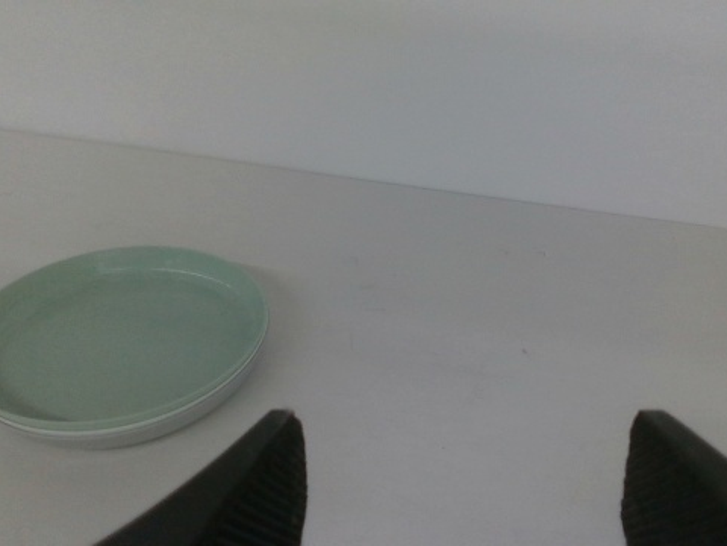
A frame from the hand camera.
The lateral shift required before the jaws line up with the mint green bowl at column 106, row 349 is twenty-three centimetres to the left.
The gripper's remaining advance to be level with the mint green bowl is thirty-one centimetres.
